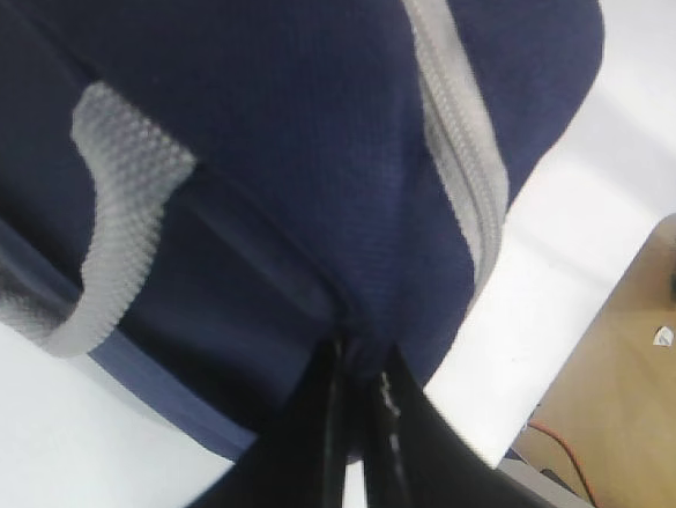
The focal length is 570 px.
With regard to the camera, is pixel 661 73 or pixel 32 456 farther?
pixel 661 73

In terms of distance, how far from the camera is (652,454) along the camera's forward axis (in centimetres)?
121.2

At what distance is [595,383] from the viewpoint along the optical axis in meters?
1.20

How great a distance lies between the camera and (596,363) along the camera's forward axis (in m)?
1.21

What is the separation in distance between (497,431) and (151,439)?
0.18 m

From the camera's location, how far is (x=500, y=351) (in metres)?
0.33

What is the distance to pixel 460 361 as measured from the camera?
0.32 m

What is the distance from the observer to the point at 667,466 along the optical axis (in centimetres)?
121.8

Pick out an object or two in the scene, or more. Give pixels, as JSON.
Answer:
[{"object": "grey handle", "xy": [120, 223]}]

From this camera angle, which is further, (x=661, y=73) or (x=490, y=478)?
(x=661, y=73)

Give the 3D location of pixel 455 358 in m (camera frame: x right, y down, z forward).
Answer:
(0.066, 0.058, 0.319)

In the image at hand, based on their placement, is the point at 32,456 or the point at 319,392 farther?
the point at 32,456

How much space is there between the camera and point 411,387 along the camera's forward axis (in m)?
0.10

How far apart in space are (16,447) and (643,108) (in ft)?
1.42

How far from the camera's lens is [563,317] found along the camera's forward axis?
1.137 ft

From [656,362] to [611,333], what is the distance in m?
0.13

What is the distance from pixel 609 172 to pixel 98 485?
35.2 centimetres

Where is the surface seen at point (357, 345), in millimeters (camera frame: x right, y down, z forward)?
(4, 18, 111)
